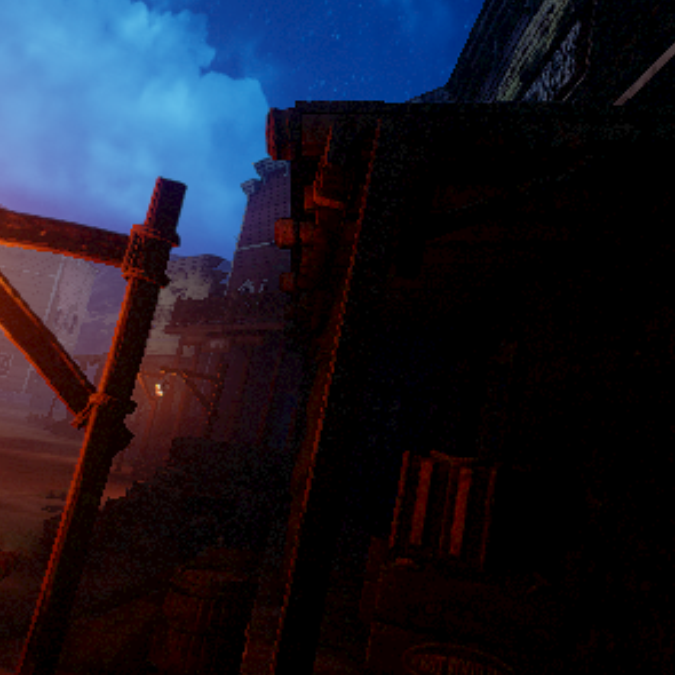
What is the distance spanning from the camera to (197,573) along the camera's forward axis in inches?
257

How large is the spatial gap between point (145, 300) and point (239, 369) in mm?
25935

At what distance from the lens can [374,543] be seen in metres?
5.43

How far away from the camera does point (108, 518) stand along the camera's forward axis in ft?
35.0

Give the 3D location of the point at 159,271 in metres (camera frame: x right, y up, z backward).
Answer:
(-0.88, 0.36, -3.77)

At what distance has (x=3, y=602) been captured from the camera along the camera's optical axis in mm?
8567

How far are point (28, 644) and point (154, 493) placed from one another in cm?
1112

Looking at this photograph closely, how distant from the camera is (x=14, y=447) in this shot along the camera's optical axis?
2593 cm

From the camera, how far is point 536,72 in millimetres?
8116

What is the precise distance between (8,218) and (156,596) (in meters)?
4.28

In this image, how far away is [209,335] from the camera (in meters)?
26.4

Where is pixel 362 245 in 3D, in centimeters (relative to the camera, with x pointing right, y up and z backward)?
(12, 41, -317)

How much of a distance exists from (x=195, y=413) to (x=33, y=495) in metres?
17.2

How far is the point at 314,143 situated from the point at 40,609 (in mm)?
2404

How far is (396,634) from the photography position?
14.0ft

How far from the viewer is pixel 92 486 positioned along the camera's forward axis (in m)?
3.65

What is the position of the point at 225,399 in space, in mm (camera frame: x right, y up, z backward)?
(-4235, -2217, -29948)
